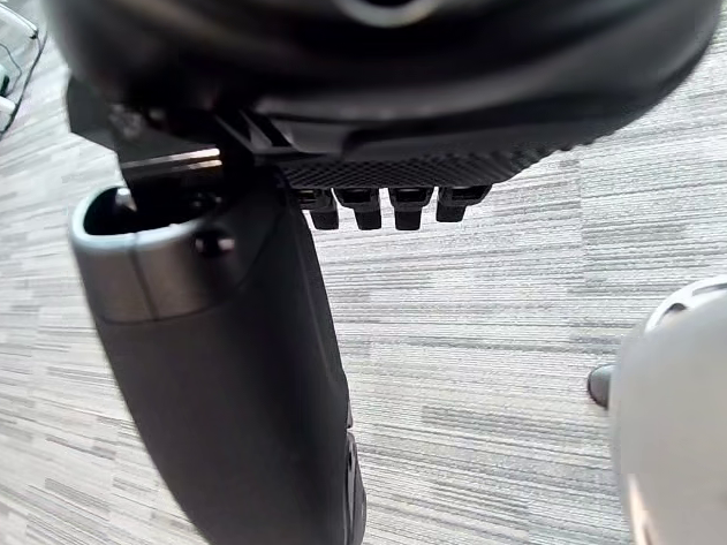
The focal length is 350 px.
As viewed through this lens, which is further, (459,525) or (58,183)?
(58,183)

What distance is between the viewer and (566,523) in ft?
1.672

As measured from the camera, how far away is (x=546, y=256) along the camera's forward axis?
580 mm

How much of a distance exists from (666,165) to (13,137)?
217.1 cm

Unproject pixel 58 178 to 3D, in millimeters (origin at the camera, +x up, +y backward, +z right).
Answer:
(331, -1240, -1068)

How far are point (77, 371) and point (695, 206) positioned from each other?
145.1cm

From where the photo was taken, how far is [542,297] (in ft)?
1.877

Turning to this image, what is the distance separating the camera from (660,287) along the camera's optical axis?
50.9 centimetres

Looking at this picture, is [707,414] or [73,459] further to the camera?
[73,459]

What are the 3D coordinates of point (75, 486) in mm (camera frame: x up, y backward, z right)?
(-573, -930, -770)

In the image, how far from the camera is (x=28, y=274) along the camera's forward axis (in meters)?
1.202

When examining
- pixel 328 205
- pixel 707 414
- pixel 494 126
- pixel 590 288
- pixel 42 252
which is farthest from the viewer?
pixel 42 252

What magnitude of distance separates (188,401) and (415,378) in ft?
2.036

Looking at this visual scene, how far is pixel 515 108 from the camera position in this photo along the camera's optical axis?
0.049m

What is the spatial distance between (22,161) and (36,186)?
0.200 meters

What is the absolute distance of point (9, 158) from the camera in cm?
143.1

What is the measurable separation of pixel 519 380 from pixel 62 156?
5.253ft

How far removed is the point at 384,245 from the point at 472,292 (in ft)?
0.647

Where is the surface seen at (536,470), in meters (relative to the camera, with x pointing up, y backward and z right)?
(-0.310, -0.536, 0.271)

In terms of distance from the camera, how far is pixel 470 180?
0.257 feet

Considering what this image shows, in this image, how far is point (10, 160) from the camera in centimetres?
142.3

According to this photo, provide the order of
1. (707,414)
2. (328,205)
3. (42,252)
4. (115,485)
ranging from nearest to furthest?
(328,205) < (707,414) < (115,485) < (42,252)

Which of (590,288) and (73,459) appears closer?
(590,288)
